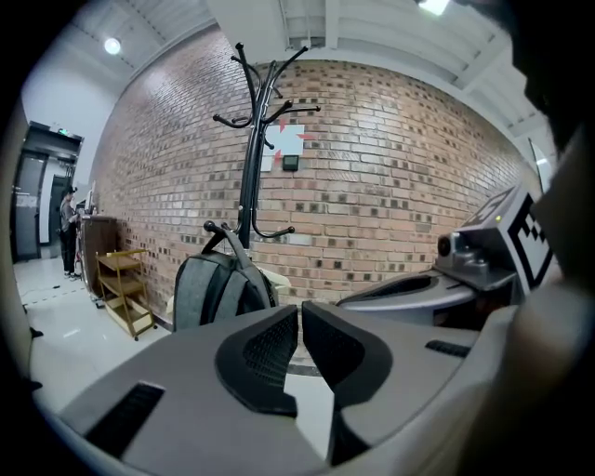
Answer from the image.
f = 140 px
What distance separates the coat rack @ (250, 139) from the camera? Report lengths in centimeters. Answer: Maybe 33cm.
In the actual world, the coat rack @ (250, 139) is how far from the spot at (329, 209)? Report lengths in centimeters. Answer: Approximately 48cm.
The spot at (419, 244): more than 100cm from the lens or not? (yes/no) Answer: no
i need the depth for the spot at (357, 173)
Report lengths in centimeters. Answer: Close to 67cm.
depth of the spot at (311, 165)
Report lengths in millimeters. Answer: 689mm from the camera.
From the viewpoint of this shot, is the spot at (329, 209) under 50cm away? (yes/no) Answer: no
